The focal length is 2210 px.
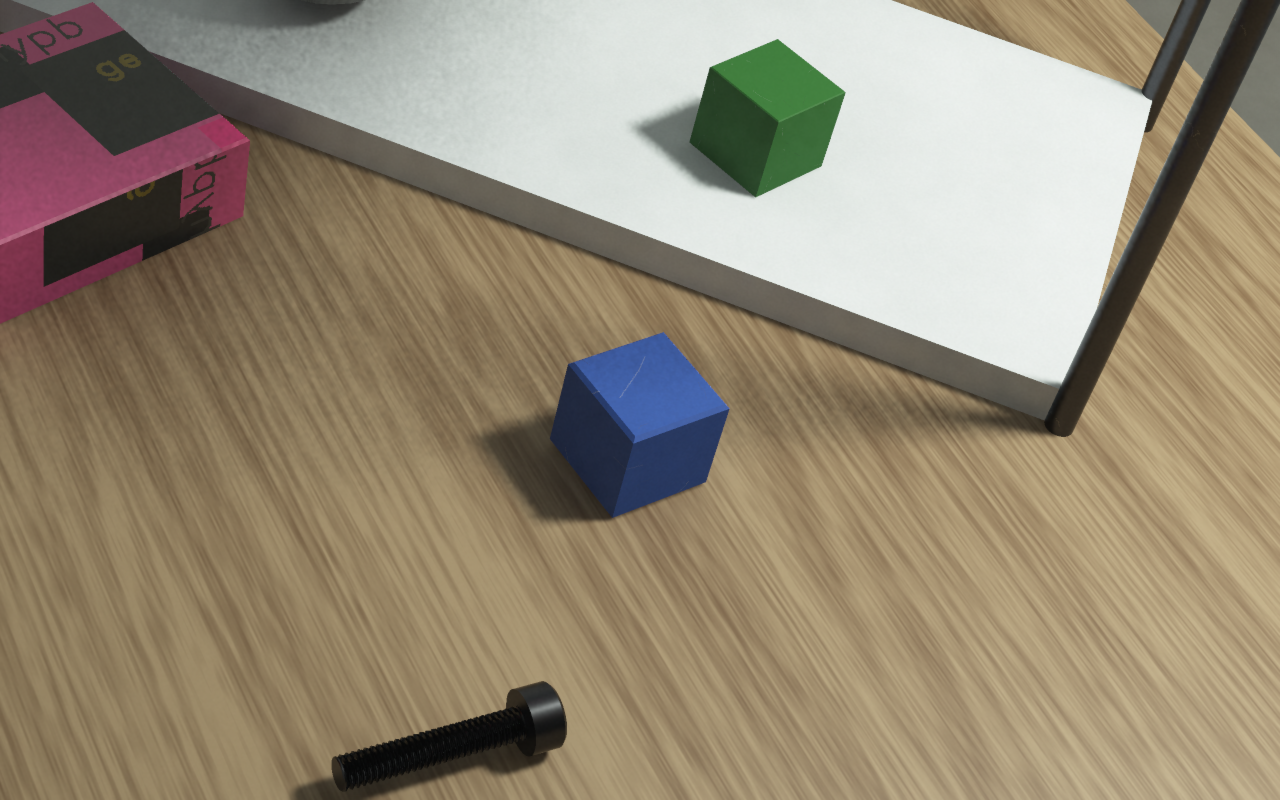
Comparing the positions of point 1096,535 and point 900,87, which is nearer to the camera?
point 1096,535

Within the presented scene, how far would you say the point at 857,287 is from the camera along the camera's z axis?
604mm

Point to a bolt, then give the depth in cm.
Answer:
(516,723), 48.1 cm

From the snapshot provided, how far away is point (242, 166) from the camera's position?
1.899 feet

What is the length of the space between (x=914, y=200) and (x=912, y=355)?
0.193ft

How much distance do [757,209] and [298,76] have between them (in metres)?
0.134

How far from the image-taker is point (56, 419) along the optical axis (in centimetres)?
53.0

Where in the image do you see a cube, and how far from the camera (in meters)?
(638,423), 0.527 meters

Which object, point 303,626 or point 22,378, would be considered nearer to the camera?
point 303,626

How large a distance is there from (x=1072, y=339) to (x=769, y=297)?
84 millimetres

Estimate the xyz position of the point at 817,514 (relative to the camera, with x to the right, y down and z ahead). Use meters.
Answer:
(0.045, 0.029, 0.558)

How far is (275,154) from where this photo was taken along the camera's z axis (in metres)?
0.614

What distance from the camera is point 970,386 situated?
1.969 feet

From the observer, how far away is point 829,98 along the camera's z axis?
0.616 meters

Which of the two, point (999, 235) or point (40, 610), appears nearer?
point (40, 610)

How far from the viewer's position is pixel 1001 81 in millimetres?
687

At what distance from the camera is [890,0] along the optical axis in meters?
0.707

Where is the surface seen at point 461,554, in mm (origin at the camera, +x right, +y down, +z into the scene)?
(-43, 37, 526)

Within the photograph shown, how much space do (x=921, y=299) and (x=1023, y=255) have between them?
0.041 m
